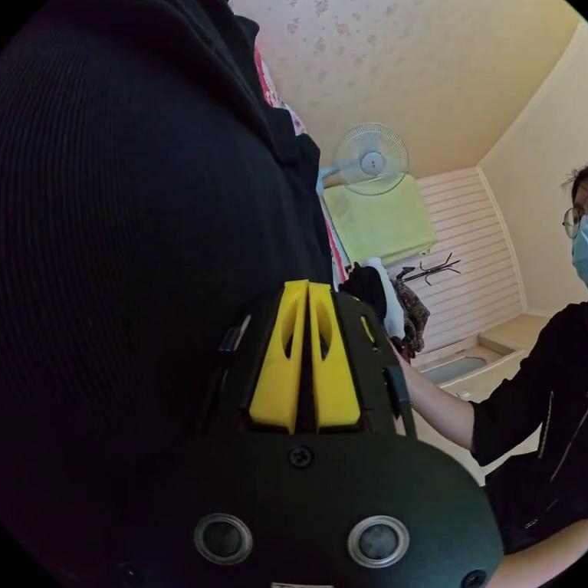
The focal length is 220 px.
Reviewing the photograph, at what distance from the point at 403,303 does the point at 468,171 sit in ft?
9.744

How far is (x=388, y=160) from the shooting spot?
1.126 m

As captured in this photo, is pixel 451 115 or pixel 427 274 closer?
pixel 451 115

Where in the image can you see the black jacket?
[116,204]

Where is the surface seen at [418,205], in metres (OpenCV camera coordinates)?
(1.436, -1.025, 2.136)

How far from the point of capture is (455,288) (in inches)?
90.98

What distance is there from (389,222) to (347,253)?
604 millimetres

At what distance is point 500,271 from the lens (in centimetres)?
213.3

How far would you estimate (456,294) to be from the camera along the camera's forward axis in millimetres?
2315

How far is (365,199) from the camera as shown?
2178 mm

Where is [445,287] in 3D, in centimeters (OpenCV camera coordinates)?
(191.3, -6.8, 234.1)

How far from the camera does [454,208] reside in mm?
2262

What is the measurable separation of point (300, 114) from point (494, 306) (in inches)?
127.34

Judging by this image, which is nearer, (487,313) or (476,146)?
(476,146)

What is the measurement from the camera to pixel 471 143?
1563mm

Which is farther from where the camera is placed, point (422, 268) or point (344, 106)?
point (422, 268)

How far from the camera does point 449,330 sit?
239.3 centimetres

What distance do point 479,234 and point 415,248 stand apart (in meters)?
1.152
